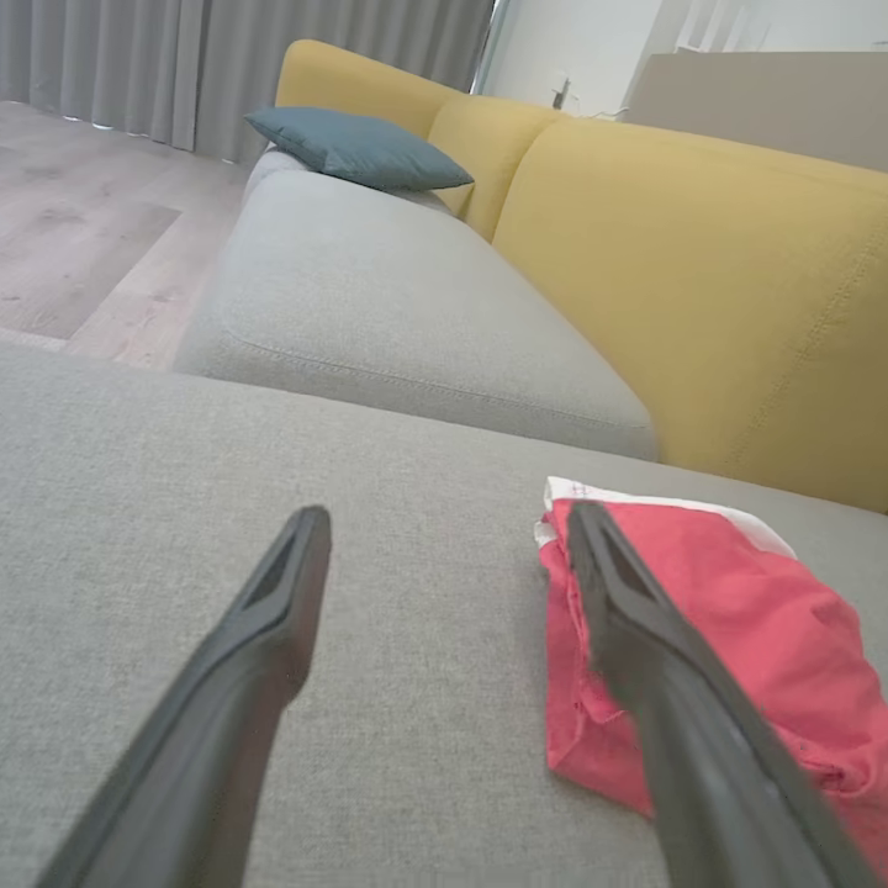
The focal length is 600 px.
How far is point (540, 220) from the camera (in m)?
1.314
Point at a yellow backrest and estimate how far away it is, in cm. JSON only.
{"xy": [787, 287], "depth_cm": 65.2}
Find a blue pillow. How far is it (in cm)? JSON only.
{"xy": [360, 149], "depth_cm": 153.3}
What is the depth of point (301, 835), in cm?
18.0
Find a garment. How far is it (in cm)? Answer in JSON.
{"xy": [776, 624], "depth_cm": 25.2}
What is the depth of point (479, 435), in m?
0.463
